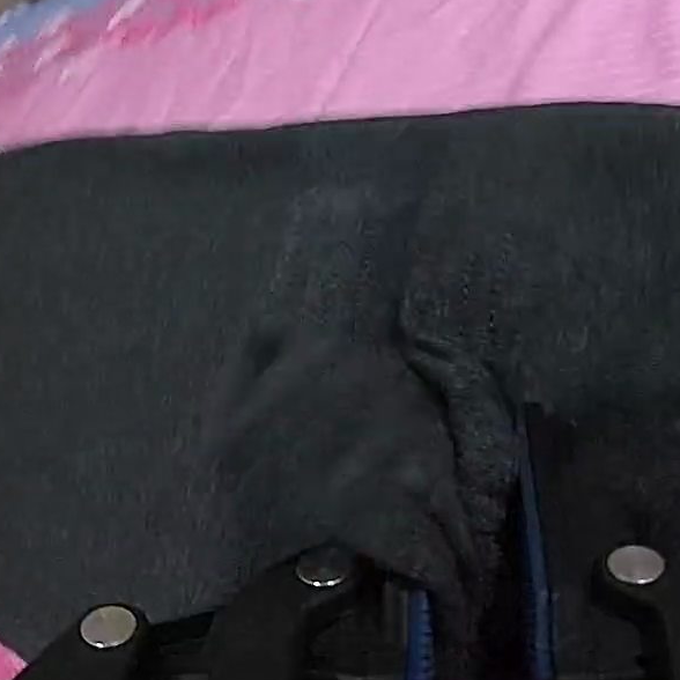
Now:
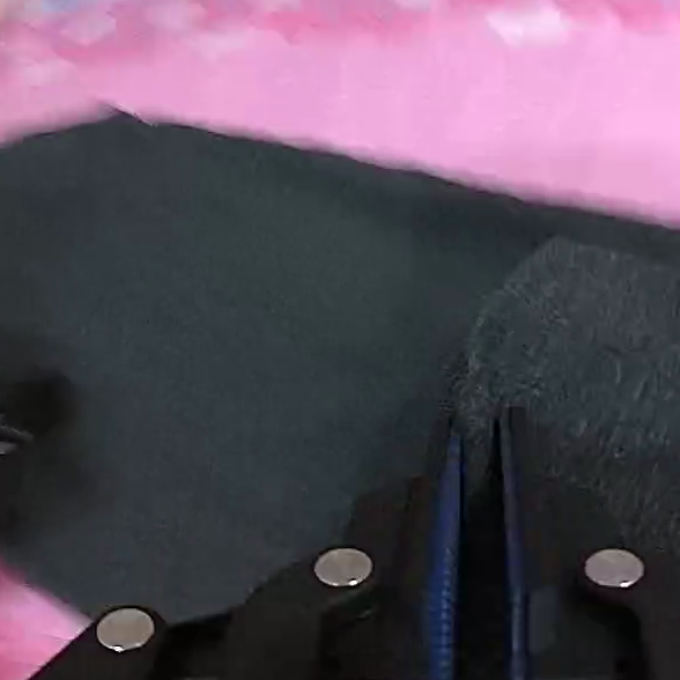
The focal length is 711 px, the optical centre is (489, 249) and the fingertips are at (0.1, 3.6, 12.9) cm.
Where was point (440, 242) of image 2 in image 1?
[228, 199]
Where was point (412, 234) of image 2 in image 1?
[208, 198]
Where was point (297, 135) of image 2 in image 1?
[117, 128]
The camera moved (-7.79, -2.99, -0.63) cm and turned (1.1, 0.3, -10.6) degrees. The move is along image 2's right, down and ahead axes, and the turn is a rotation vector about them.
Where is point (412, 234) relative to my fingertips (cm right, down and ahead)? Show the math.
In image 1: (208, 198)
Lens distortion: too large to triangulate
Depth: about 22.6 cm
Right of the camera = (x - centre x) * depth / focal length = (412 - 489) * 22.6 / 711 = -2.4 cm
Down from the camera = (y - centre y) * depth / focal length = (234 - 249) * 22.6 / 711 = -0.5 cm
From the fingertips = (right, down, depth) - fingertips = (-2.4, -0.5, 22.6) - (0.1, 3.6, 12.9) = (-2.5, -4.1, 9.7) cm
If I closed now, would that point be between the fingertips? no
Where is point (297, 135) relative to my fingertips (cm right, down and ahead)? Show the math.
In image 1: (117, 128)
Lens distortion: too large to triangulate
Depth: about 30.6 cm
Right of the camera: about -8.6 cm
Down from the camera: about -5.1 cm
From the fingertips = (right, down, depth) - fingertips = (-8.6, -5.1, 30.6) - (0.1, 3.6, 12.9) = (-8.7, -8.7, 17.7) cm
If I closed now, would that point be between the fingertips? no
